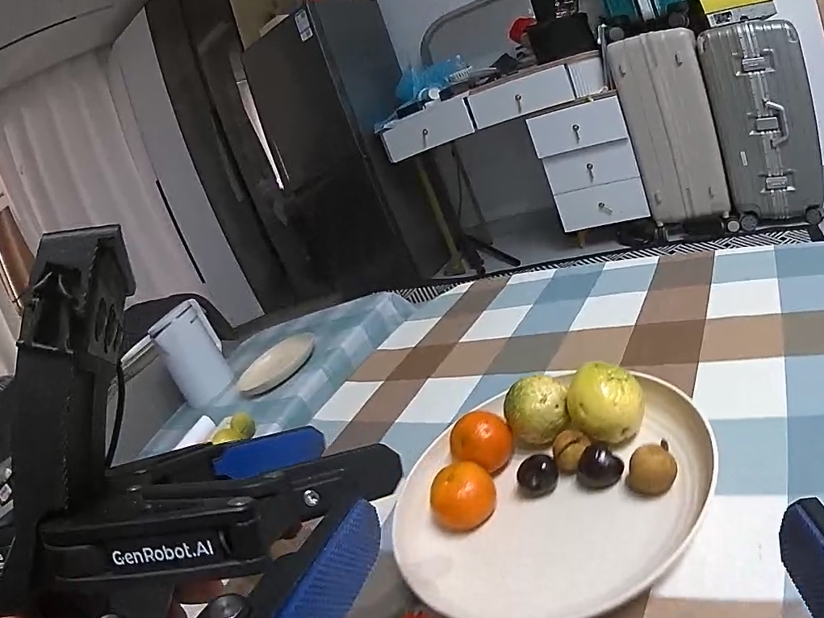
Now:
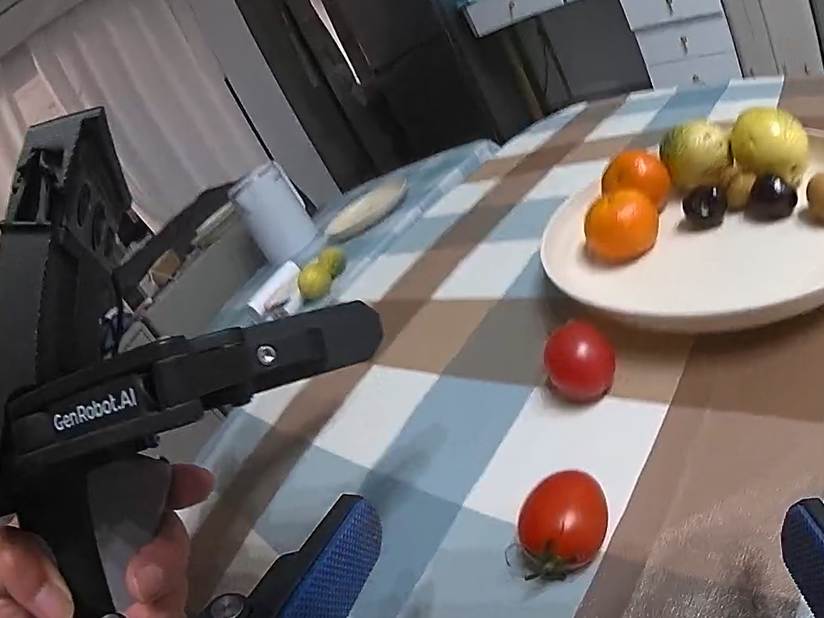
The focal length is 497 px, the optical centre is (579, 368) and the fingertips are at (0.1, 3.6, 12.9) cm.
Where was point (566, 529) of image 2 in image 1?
out of view
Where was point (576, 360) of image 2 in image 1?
out of view
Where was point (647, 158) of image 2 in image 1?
[490, 421]
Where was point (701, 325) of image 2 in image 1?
out of view
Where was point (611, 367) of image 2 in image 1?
out of view
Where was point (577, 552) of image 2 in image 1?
out of view
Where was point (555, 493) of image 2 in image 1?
out of view
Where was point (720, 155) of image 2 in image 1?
[556, 415]
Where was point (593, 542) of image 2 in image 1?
out of view
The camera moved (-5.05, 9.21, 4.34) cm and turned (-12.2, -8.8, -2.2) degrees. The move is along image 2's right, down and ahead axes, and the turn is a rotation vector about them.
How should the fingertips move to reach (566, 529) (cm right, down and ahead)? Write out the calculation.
Same point in image 1: out of view, so can't triangulate
Depth ~ 14.7 cm
Right of the camera = (x - centre x) * depth / focal length = (566 - 579) * 14.7 / 497 = -0.4 cm
Down from the camera = (y - centre y) * depth / focal length = (529 - 368) * 14.7 / 497 = 4.8 cm
From the fingertips = (right, down, depth) - fingertips = (-0.4, 4.8, 14.7) - (0.1, 3.6, 12.9) = (-0.5, 1.2, 1.8) cm
Would closing now pinch that exact spot? maybe
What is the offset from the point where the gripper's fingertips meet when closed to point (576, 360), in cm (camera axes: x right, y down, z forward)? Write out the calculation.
Same point in image 1: out of view, so can't triangulate
Depth ~ 20.3 cm
Right of the camera = (x - centre x) * depth / focal length = (576 - 579) * 20.3 / 497 = -0.1 cm
Down from the camera = (y - centre y) * depth / focal length = (360 - 368) * 20.3 / 497 = -0.3 cm
From the fingertips = (right, down, depth) - fingertips = (-0.1, -0.3, 20.3) - (0.1, 3.6, 12.9) = (-0.2, -3.9, 7.4) cm
Would closing now pinch that exact spot? no
